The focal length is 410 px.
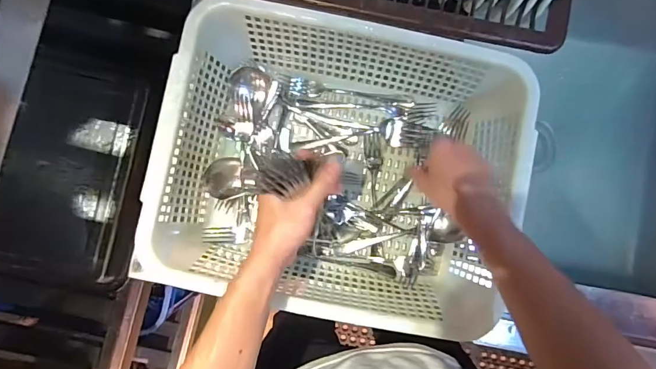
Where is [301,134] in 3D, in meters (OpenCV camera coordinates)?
(-0.038, -0.073, 0.597)

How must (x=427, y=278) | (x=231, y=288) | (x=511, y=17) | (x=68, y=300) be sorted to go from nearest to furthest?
(x=231, y=288)
(x=511, y=17)
(x=427, y=278)
(x=68, y=300)

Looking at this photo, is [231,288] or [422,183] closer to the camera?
[231,288]

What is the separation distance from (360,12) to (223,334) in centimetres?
39.3

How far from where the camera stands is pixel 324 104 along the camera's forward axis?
1.953ft

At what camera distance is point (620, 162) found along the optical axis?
2.663 feet

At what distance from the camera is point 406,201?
590mm

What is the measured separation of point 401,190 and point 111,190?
471 millimetres

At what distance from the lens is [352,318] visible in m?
0.467

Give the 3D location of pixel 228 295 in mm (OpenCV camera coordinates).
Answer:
(-90, 102, 380)

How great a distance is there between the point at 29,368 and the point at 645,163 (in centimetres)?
123.2

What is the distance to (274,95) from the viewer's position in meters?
0.588

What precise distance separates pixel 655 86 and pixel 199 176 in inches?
34.20

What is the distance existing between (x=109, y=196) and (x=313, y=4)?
454mm

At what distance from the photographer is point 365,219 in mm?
576

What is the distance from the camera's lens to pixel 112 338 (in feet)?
2.373

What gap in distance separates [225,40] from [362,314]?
0.378 m

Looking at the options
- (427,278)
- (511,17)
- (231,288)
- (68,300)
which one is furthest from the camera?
(68,300)

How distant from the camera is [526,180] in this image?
46.4cm

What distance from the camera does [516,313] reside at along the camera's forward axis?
0.362 m

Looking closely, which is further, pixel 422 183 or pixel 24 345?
pixel 24 345

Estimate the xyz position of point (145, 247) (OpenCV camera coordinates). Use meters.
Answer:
(-0.204, 0.071, 0.467)

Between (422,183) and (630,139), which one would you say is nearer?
(422,183)
